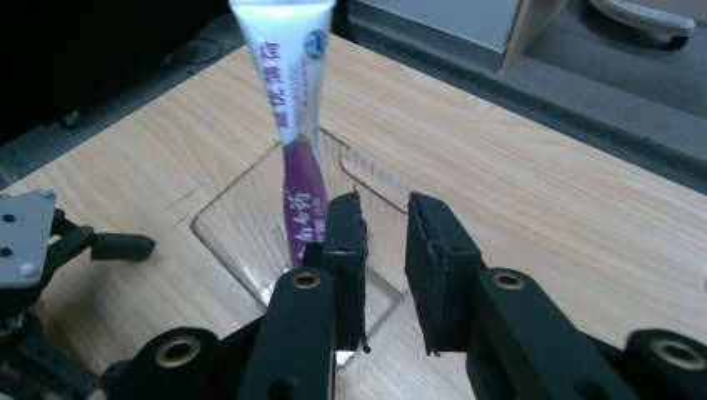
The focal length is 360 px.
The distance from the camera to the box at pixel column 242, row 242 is 22.8 cm.
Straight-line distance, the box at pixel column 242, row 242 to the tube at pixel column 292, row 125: 9.2 cm.
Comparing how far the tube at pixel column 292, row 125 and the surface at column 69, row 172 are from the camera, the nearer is the tube at pixel column 292, row 125.
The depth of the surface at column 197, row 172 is 34.9 cm.
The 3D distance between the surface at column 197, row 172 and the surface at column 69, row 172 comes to 13.2 cm.
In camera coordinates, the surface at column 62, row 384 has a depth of 19.5 cm.
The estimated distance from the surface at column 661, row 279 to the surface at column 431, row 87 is 27.2 cm.
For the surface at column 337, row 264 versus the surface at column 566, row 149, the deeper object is the surface at column 566, row 149.
